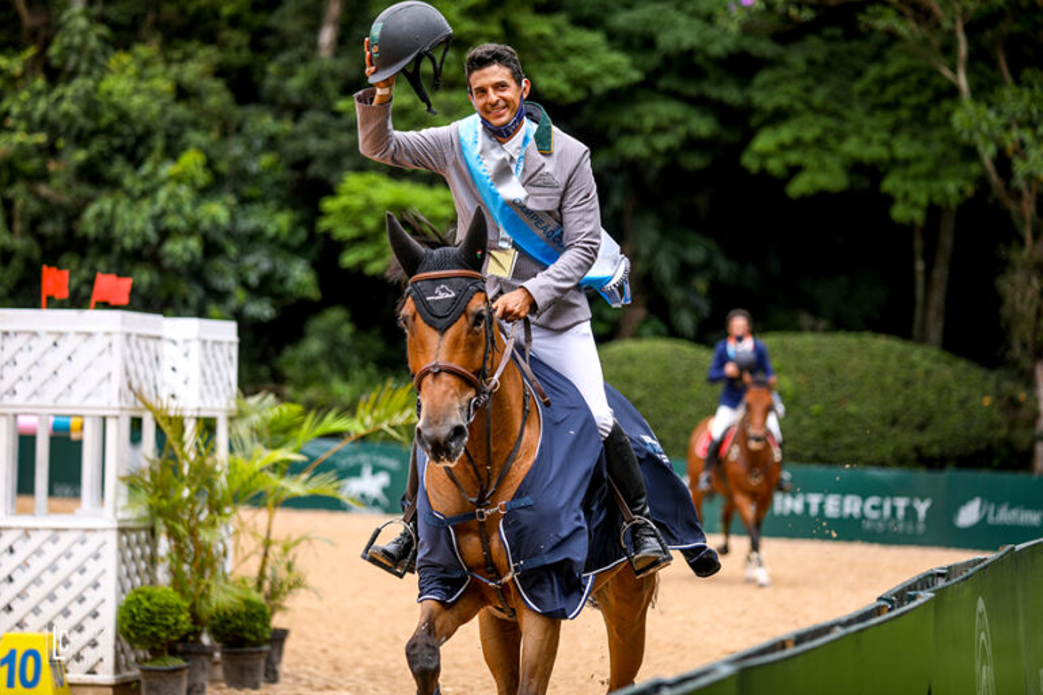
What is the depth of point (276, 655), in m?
17.844
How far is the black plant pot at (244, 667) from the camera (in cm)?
1685.9
